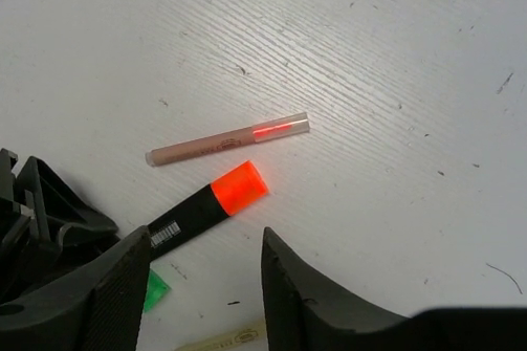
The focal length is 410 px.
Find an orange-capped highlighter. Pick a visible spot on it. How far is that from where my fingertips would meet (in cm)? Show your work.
Where the fingertips would meet: at (205, 236), depth ≈ 14.9 cm
Orange-capped highlighter: at (229, 194), depth ≈ 28.3 cm
Forward = object depth - fingertip depth = 28.3 - 14.9 = 13.4 cm
Right of the fingertips ≈ 1.1 cm
Down from the fingertips ≈ -1.4 cm
Distance = √(forward² + right² + down²) = √(13.4² + 1.1² + (-1.4)²) = 13.5 cm
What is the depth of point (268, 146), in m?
0.29
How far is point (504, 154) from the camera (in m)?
0.26
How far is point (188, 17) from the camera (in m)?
0.29
